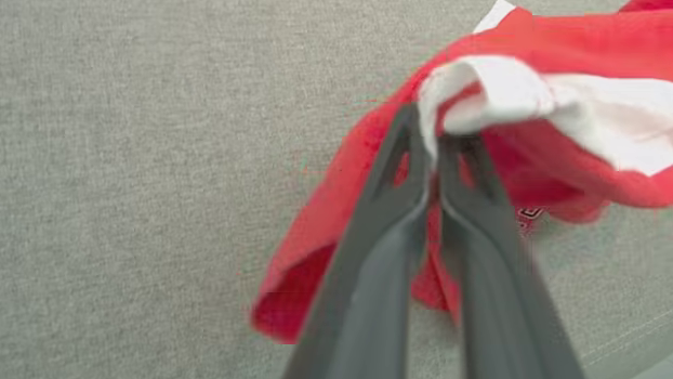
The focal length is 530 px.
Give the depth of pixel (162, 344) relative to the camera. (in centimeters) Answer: 21.9
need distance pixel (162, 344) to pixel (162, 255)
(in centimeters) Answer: 3.3
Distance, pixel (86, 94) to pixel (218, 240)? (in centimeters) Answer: 8.4
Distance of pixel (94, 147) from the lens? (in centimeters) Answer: 22.9
